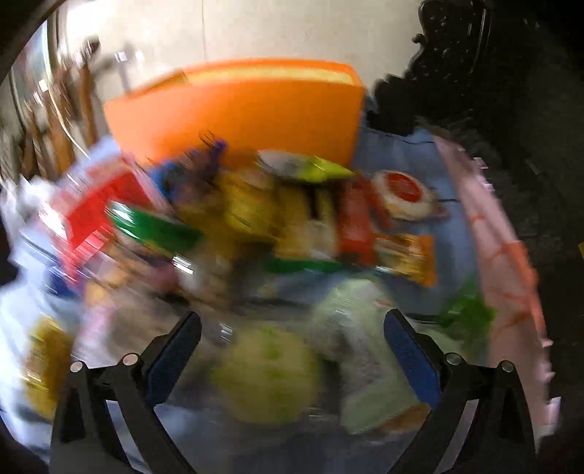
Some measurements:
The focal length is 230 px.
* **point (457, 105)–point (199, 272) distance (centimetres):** 47.0
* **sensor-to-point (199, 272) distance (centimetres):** 14.1
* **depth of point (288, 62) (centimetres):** 28.4
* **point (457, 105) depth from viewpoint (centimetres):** 26.0
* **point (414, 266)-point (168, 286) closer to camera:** point (168, 286)
